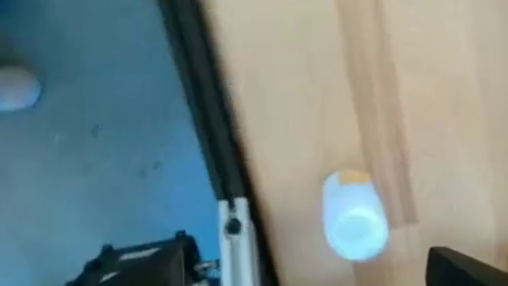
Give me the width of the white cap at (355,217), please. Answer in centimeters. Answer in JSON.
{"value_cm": 3.1}
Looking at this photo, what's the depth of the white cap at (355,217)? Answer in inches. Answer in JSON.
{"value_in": 8.8}
